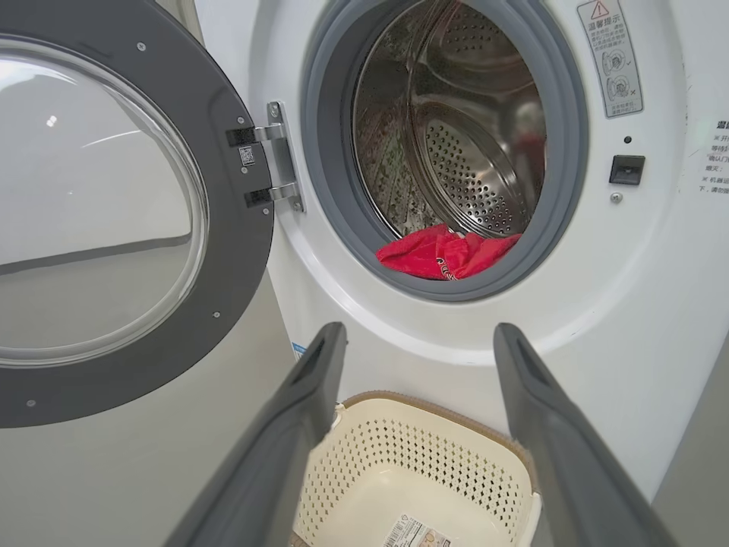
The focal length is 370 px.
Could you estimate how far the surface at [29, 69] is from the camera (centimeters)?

About 35.1cm from the camera.

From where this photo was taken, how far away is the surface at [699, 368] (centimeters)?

About 27.4cm from the camera.

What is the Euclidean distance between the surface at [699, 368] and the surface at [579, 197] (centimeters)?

approx 17.7cm

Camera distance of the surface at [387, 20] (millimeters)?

It's roughly 410mm from the lens.

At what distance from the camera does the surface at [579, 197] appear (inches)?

Roughly 12.2in from the viewpoint.

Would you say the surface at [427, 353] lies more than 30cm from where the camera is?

Yes

